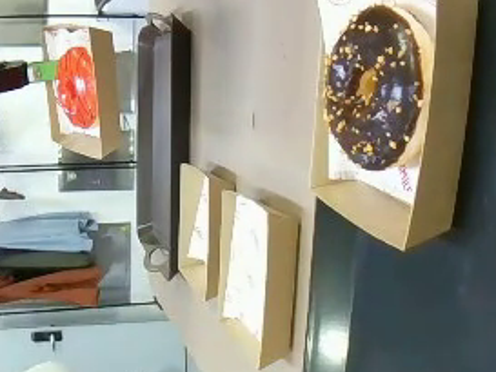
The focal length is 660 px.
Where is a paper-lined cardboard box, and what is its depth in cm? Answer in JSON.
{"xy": [258, 234], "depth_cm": 59.3}
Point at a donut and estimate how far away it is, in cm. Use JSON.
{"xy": [378, 64], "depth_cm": 33.1}
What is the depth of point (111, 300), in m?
4.609
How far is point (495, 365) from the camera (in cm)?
29.7
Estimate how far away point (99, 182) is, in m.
4.430
